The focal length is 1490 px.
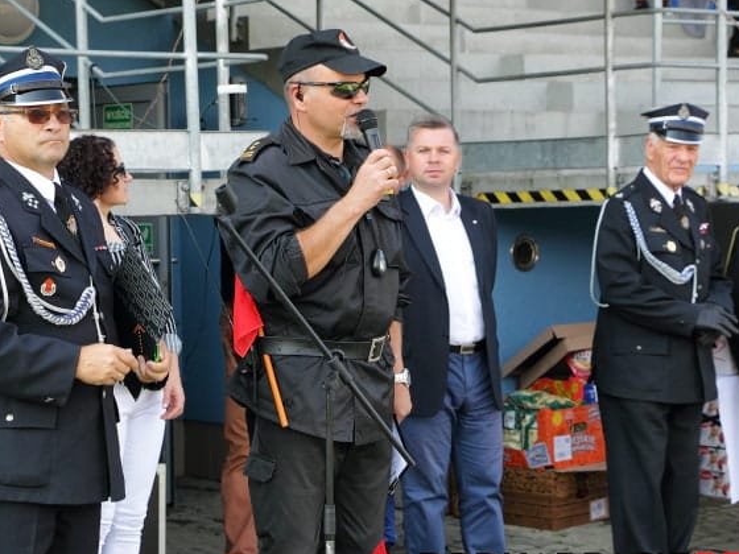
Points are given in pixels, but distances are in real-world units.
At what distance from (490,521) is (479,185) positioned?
2.69 metres

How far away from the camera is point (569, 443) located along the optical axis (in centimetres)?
820

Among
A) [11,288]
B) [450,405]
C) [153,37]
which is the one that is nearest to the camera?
[11,288]

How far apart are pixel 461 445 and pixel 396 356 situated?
3.56 ft

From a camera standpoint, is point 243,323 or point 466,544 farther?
point 466,544

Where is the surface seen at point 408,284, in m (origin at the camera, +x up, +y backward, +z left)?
(-0.03, -6.17, -0.16)

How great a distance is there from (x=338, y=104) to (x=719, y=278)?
9.59 ft

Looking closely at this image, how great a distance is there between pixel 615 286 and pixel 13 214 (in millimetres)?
3238

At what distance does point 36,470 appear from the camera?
13.2ft

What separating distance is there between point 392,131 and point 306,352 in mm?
4348

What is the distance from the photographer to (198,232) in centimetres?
929

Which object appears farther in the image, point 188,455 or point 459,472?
point 188,455

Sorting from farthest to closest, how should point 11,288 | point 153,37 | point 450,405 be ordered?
1. point 153,37
2. point 450,405
3. point 11,288

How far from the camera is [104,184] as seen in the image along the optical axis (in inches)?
214

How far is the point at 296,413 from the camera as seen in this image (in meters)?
4.48

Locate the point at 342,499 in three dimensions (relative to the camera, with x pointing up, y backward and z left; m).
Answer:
(-0.69, -4.63, 0.08)

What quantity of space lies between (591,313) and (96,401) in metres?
5.61

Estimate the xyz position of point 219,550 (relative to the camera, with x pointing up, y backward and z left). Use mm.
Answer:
(-1444, -7819, 789)

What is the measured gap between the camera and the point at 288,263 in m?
4.40

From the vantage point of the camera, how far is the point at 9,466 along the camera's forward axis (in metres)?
3.99

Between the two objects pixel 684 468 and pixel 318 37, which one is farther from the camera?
pixel 684 468

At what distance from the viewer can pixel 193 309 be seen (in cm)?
927

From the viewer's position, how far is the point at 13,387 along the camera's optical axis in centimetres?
395
